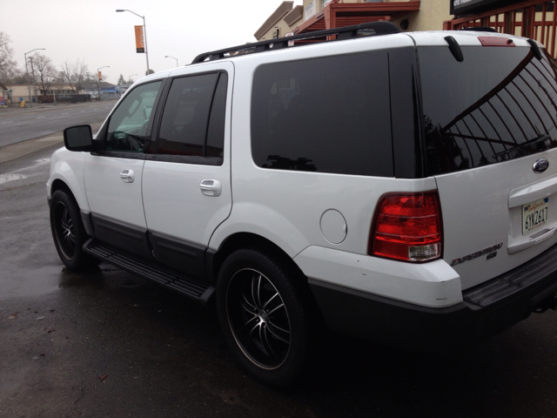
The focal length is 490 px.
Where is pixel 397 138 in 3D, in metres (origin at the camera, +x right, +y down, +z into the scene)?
(0.55, -0.32, 2.25)

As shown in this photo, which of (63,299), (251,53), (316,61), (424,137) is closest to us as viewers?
(424,137)

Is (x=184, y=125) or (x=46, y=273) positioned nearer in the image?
(x=184, y=125)

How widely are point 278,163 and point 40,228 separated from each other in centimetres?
549

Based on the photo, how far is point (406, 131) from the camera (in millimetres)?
2230

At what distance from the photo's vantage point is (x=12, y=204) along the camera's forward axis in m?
8.61

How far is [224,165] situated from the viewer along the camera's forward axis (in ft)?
10.2

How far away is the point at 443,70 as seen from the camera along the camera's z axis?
2.34 meters

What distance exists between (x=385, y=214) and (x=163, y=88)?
2.30 m

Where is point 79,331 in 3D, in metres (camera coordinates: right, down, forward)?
(-1.57, 0.96, 3.86)

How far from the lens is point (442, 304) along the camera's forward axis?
7.23ft

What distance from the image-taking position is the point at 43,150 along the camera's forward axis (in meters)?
17.1

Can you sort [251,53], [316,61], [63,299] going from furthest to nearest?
[63,299] > [251,53] > [316,61]

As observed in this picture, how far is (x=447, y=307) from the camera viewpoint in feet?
7.29

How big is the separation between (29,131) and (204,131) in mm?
25948

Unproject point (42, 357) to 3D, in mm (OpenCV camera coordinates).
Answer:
(-1679, 1055, 3480)

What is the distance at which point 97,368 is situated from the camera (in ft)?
10.8

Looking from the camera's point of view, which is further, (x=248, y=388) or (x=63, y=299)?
(x=63, y=299)

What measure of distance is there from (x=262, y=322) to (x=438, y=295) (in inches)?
47.9

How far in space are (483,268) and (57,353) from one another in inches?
116

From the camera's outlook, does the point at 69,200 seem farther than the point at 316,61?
Yes

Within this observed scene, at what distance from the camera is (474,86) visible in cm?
247

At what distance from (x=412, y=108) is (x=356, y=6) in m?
9.06
